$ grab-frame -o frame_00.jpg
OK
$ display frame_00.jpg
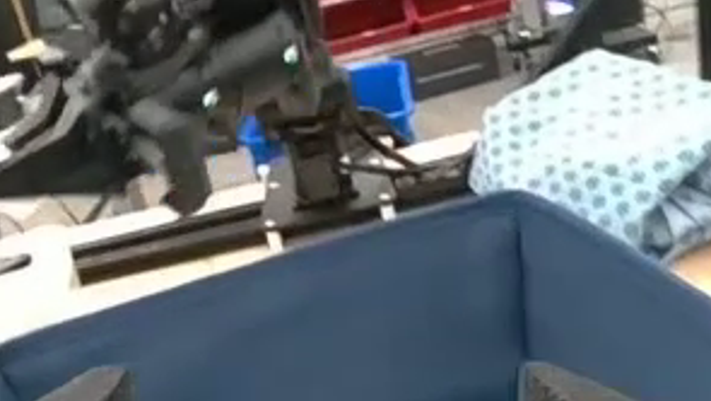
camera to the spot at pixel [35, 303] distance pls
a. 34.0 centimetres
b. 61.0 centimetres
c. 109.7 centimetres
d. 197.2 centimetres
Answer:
b
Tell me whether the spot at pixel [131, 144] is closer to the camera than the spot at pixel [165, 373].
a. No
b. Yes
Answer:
a
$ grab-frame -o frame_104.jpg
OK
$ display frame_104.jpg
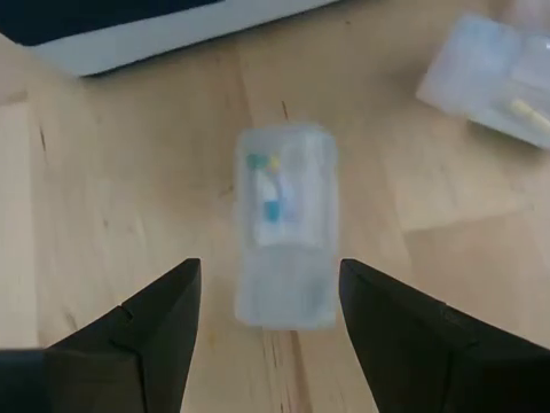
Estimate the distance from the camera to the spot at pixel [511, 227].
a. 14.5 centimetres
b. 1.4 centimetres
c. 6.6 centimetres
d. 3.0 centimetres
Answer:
a
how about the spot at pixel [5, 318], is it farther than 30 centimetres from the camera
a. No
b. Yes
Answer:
a
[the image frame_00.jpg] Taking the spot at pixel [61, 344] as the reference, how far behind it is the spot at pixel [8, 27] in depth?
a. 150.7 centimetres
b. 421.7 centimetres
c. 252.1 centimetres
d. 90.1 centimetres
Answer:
b
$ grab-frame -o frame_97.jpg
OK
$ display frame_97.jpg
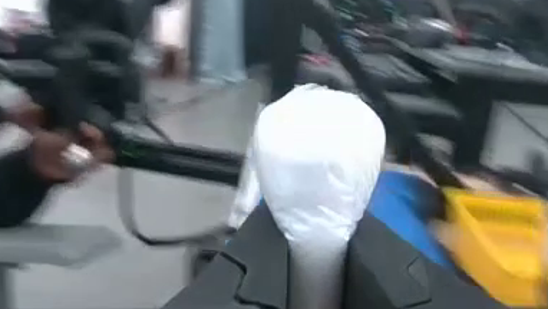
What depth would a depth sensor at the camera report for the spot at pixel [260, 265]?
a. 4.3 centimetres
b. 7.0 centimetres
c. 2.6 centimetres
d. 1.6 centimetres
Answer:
b
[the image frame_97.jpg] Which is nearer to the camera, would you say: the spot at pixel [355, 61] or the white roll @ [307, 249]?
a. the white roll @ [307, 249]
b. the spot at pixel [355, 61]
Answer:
a
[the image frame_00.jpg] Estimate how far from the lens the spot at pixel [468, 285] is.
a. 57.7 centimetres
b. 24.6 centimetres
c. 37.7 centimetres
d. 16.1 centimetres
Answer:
c
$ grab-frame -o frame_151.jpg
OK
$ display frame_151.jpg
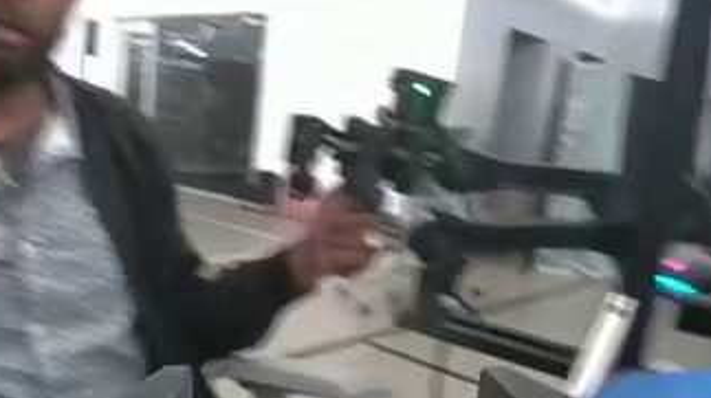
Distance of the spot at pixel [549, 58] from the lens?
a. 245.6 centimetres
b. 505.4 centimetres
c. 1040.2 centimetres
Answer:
b
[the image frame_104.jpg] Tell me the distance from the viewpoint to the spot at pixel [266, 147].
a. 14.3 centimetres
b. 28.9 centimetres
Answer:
a
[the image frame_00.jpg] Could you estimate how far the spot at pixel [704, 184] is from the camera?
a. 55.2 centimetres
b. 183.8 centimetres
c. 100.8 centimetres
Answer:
a
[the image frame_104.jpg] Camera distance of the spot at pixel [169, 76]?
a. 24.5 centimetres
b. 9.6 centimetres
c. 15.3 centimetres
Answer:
c
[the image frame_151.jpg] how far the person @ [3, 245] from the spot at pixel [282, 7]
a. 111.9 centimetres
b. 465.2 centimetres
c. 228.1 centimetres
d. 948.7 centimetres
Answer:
b
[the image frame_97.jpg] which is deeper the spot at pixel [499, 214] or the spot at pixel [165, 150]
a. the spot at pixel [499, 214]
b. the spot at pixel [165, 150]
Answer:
b
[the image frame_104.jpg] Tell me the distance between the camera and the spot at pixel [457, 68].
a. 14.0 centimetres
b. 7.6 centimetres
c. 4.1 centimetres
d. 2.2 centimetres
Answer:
a
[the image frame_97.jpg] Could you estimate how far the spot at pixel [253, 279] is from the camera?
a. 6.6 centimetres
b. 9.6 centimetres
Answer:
a
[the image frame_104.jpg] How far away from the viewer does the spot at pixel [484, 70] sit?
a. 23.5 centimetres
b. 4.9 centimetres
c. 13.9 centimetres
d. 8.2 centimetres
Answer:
c
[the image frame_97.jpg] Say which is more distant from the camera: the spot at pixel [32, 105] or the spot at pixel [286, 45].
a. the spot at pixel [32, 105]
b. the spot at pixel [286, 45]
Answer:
b
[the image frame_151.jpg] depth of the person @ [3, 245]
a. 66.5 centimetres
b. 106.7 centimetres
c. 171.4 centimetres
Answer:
a
